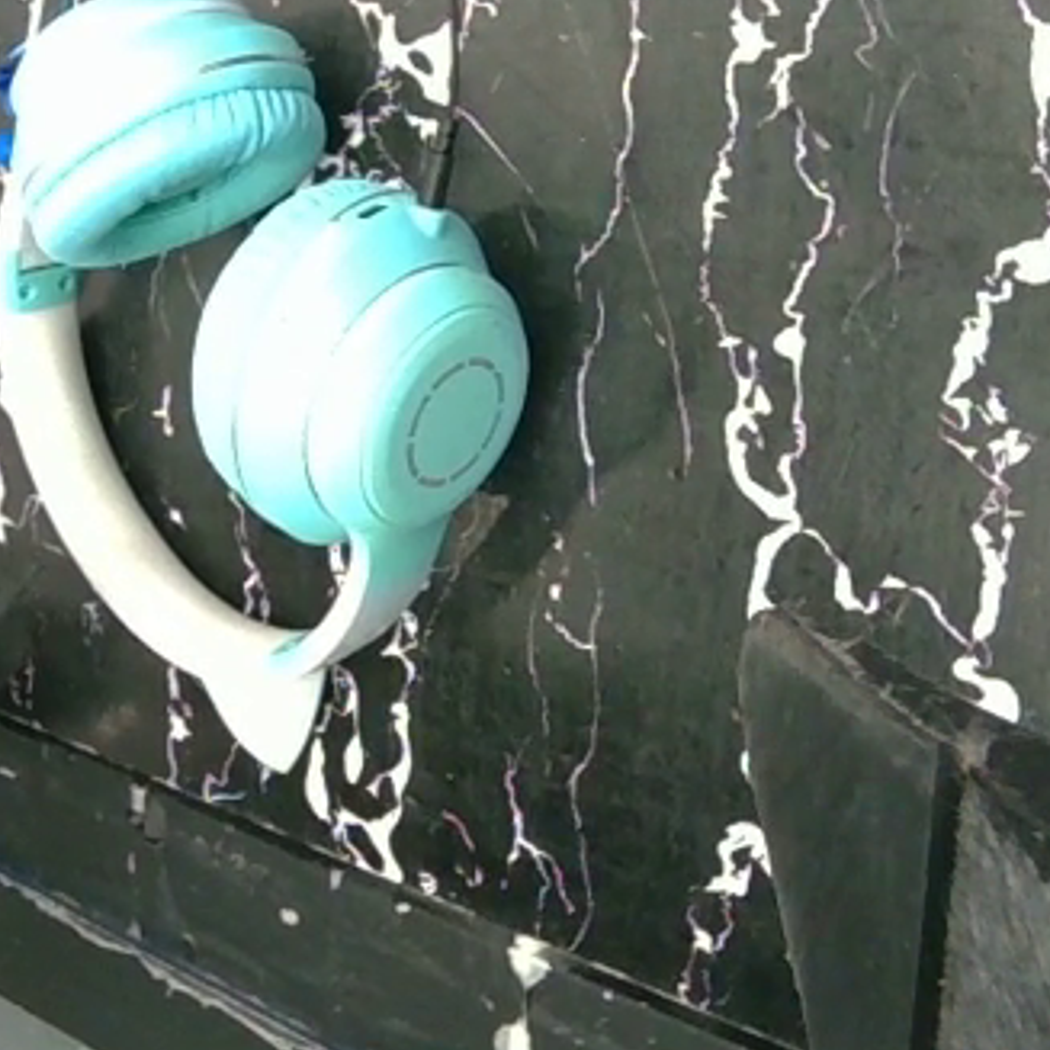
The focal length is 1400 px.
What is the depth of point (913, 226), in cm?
29.9
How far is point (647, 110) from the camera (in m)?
0.333
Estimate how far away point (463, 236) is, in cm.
33.2
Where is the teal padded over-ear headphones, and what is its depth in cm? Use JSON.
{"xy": [364, 351], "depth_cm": 31.5}
